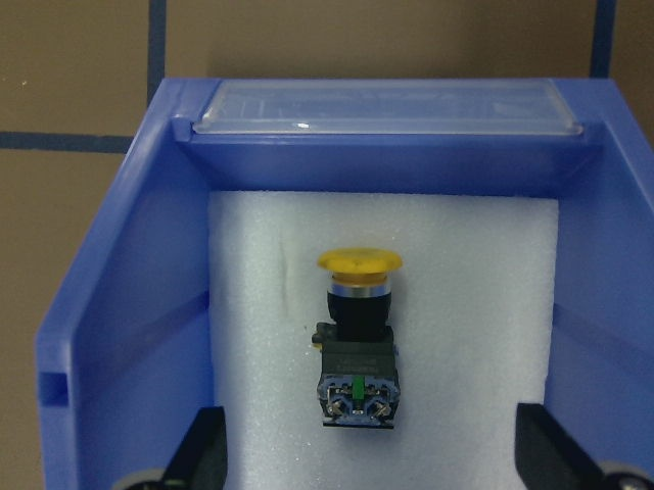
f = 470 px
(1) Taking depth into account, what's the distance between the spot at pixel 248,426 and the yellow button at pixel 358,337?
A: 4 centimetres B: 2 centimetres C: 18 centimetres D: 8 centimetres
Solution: D
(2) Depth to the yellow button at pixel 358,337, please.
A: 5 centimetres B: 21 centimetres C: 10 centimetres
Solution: B
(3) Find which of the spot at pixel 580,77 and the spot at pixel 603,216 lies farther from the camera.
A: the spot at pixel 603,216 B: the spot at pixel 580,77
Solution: B
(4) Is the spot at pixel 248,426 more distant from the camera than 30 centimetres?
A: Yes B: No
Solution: B
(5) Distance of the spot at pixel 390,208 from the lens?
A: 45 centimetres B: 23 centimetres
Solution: B
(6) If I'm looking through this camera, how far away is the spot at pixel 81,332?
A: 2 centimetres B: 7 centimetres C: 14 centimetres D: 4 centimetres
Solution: C
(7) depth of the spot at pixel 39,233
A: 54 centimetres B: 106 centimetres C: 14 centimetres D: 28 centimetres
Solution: D
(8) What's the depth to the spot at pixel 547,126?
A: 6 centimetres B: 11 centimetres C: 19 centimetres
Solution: C
